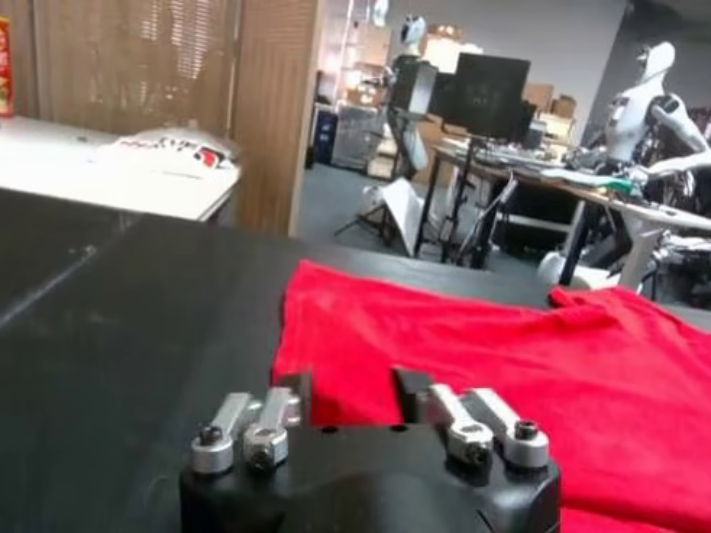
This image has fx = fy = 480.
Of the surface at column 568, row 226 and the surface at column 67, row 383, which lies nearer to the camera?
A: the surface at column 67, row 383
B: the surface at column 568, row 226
A
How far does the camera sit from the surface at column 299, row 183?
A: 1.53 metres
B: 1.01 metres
B
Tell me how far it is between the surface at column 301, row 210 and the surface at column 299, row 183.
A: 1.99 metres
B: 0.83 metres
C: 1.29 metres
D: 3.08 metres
D
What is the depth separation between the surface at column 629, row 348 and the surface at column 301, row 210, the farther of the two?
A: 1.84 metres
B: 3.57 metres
B
